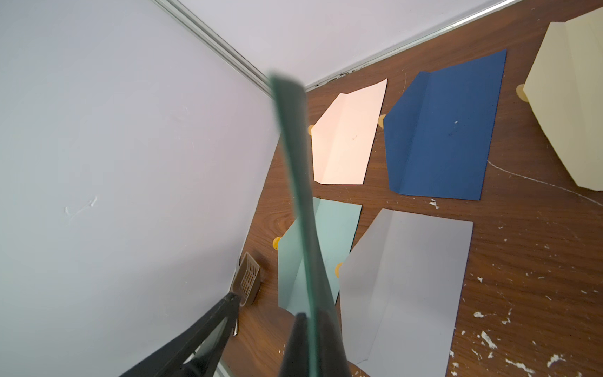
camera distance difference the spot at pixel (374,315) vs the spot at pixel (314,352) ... 284 mm
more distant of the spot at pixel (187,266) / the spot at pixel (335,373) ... the spot at pixel (187,266)
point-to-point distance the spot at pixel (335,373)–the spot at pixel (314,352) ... 11 mm
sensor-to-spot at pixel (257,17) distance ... 587 mm
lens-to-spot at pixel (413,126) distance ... 424 mm
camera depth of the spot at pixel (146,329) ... 579 mm
